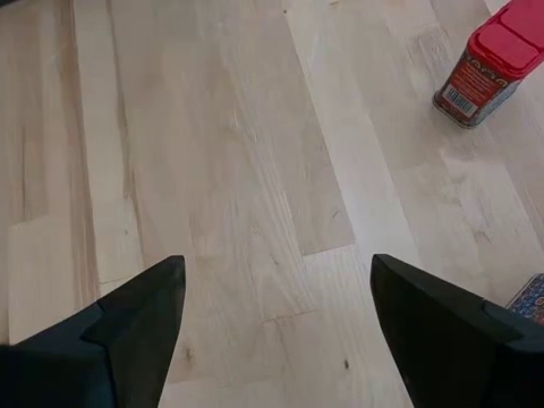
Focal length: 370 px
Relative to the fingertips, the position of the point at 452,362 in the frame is lower.
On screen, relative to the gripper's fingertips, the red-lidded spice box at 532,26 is higher.
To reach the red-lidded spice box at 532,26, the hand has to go right.
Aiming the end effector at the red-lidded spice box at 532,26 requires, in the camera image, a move up.
